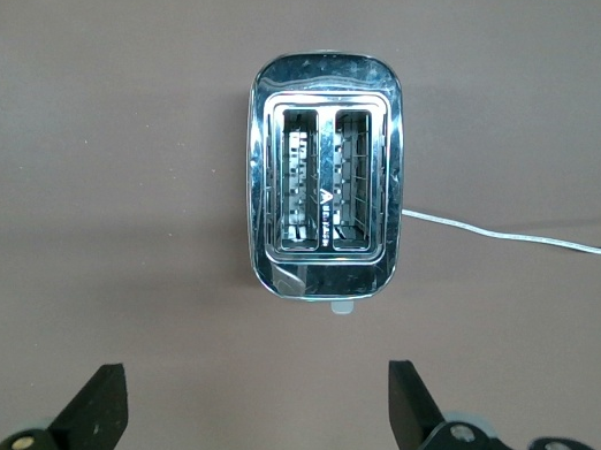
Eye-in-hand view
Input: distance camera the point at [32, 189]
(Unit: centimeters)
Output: 60.5 centimeters
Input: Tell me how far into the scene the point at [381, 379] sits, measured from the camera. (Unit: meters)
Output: 0.665 meters
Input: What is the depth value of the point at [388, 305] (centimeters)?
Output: 64.8 centimeters
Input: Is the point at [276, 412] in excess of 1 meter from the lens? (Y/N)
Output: N
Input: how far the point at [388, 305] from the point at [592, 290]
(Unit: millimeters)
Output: 294 millimeters
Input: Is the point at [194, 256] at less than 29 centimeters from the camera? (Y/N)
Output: N
